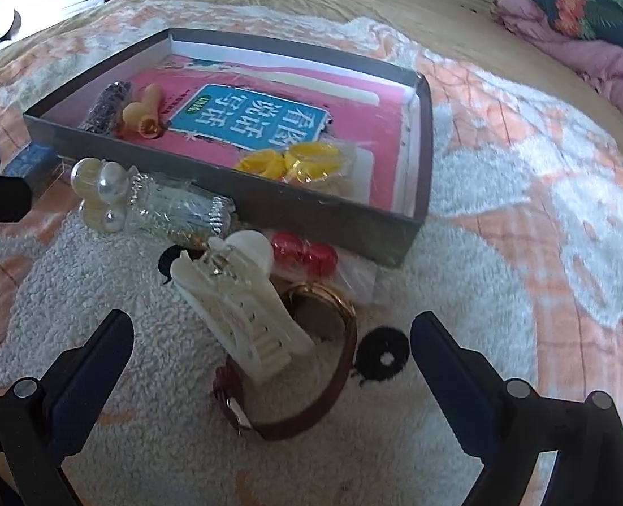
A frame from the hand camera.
(1) Which object lies further away from the lens, pixel (x=25, y=462) or pixel (x=377, y=201)?
Solution: Pixel (x=377, y=201).
(2) Tell me how far into the scene pixel (x=60, y=317) sits, measured from the camera.
Solution: About 0.139 m.
(3) Depth estimate for pixel (x=57, y=306), please.
Solution: About 0.143 m.
(4) What is the depth value of pixel (x=281, y=120)?
Solution: About 0.271 m.
(5) Depth to pixel (x=285, y=169), please.
Solution: About 0.205 m.
(6) Tell me how far into the scene pixel (x=179, y=309) sits, measured from the camera.
Solution: About 0.158 m.
